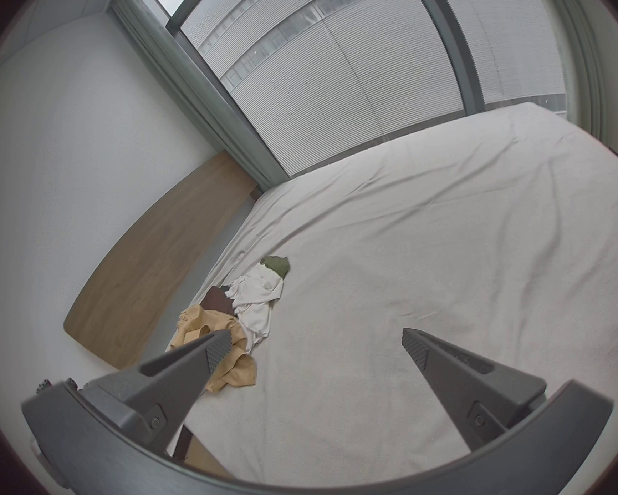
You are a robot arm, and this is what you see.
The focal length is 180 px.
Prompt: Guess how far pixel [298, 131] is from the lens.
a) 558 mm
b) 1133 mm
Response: b

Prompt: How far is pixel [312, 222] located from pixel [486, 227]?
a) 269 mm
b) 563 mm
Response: b

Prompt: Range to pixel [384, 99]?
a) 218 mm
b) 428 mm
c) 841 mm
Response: c

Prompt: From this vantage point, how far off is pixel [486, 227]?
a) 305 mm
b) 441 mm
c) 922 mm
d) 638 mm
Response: a

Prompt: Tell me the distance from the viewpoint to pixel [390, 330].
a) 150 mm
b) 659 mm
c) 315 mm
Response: c

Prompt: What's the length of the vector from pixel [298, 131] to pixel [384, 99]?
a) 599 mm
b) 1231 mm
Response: a

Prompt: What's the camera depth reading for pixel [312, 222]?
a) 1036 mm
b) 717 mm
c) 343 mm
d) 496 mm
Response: b

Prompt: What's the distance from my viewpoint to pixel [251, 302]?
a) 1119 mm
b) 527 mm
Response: b

